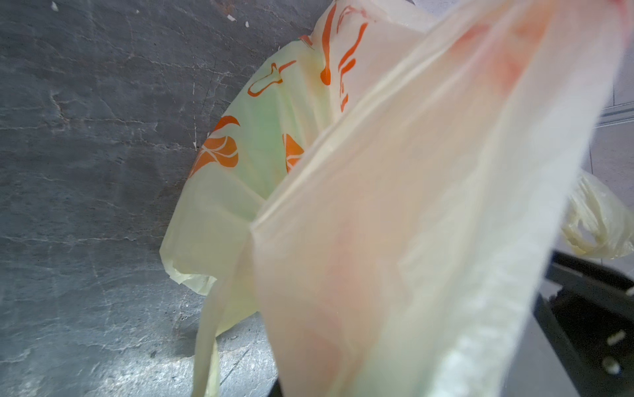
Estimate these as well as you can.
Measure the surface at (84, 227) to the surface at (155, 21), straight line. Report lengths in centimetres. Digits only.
14.0
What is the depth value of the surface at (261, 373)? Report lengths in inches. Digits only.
7.4
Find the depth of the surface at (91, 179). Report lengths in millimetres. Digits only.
135
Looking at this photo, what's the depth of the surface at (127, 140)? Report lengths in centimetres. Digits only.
14.7
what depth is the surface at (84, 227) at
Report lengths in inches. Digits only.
5.2
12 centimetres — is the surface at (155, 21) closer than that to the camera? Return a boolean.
False
